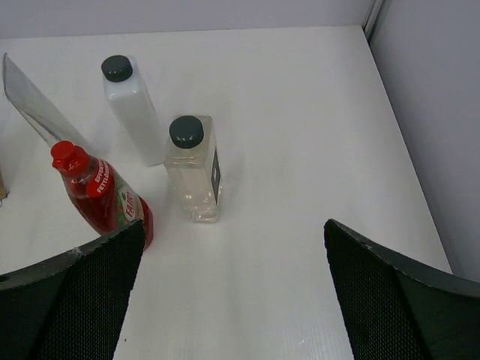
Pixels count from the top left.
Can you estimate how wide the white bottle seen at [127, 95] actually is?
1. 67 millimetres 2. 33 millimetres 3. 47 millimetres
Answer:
3
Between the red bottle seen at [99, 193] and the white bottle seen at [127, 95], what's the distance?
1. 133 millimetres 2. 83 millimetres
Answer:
1
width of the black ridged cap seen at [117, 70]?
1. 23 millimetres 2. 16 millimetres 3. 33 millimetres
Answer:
3
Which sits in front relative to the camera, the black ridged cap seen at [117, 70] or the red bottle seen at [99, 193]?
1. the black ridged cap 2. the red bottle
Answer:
2
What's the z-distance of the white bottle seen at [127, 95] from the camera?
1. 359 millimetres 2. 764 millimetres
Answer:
1
